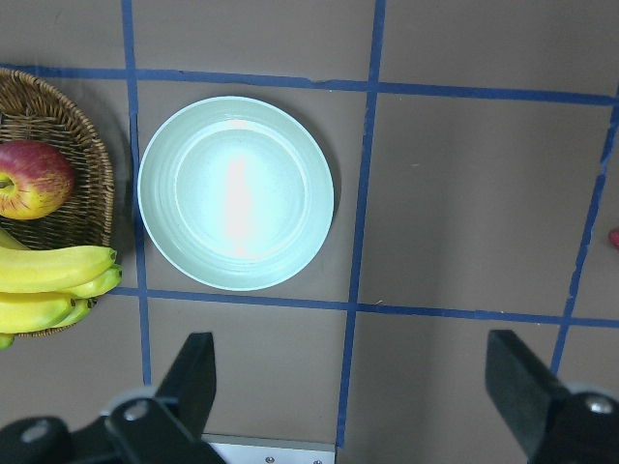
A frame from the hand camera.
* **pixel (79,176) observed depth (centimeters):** 46.7
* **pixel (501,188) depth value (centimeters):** 46.6
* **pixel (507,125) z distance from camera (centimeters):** 44.8
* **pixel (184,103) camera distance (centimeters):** 45.4
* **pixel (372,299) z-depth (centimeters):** 50.8
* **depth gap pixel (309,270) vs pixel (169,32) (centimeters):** 6.5
